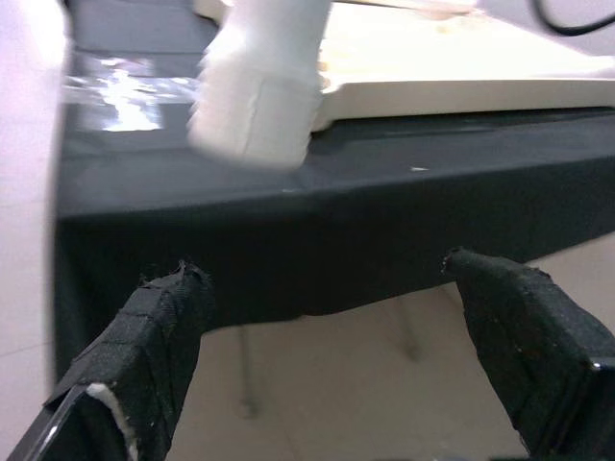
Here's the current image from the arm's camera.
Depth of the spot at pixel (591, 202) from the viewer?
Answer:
Around 36.8 centimeters.
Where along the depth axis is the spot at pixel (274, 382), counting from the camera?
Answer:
Maybe 82.8 centimeters.
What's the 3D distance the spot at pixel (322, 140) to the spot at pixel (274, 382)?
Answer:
About 67.3 centimeters apart.
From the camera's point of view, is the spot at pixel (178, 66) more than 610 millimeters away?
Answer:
no
